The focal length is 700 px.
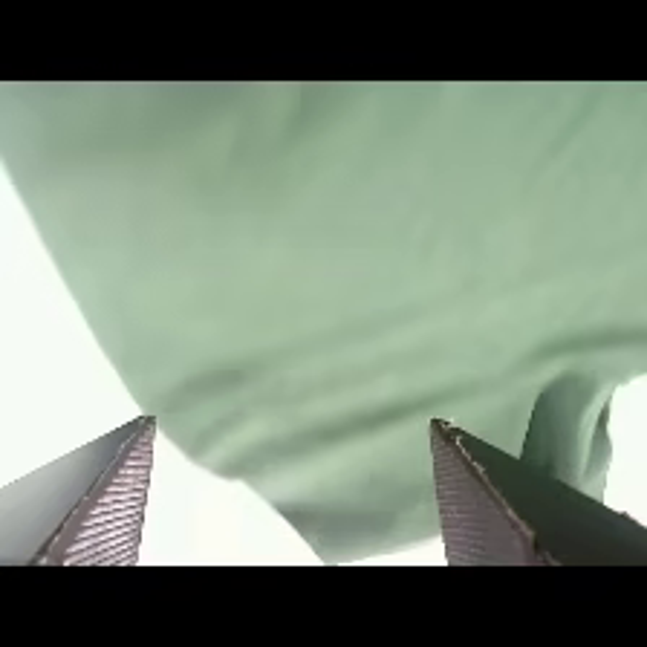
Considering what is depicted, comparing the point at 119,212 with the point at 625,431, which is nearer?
the point at 119,212

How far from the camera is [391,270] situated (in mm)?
249

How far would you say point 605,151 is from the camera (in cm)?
24.9

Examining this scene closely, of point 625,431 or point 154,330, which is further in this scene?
point 625,431

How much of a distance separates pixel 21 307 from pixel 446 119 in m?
0.14

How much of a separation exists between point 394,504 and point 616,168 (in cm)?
18.2

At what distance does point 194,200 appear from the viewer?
0.20 metres

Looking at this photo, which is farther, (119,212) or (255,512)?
(255,512)

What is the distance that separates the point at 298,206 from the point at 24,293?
0.280 ft

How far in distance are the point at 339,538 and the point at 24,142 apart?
24.2 cm

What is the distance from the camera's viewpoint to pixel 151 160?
0.18m

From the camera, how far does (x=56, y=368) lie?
21.9 cm

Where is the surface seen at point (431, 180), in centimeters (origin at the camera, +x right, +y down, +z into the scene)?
(4.3, -5.1, 22.9)

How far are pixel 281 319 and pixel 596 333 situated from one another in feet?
0.54

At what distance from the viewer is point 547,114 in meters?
0.23

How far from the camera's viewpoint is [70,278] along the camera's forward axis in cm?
20.1

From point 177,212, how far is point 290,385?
9.2cm

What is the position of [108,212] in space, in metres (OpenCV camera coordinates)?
(-0.053, -0.034, 0.191)

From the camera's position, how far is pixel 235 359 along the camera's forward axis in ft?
0.81

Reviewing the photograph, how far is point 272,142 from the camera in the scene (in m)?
0.20

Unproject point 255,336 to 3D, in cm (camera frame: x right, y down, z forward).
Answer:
(-1.6, 0.1, 24.3)
